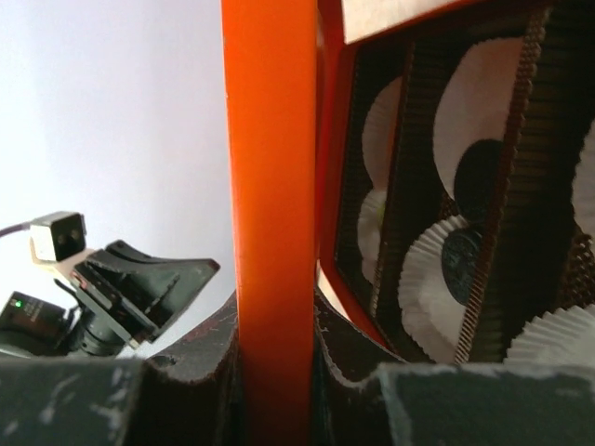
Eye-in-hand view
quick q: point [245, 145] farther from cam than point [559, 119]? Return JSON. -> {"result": false}
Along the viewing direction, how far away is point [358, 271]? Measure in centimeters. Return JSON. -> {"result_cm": 39.0}
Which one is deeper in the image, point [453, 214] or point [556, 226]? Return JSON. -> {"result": "point [453, 214]"}
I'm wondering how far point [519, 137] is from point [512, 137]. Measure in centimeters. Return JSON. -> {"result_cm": 0.4}
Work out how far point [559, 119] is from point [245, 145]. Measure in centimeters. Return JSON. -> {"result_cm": 15.8}
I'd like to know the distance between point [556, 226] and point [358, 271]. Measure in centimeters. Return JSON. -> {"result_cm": 22.1}
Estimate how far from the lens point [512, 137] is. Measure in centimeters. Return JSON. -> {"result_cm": 17.6}
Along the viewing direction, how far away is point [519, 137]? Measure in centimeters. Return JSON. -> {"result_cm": 17.2}
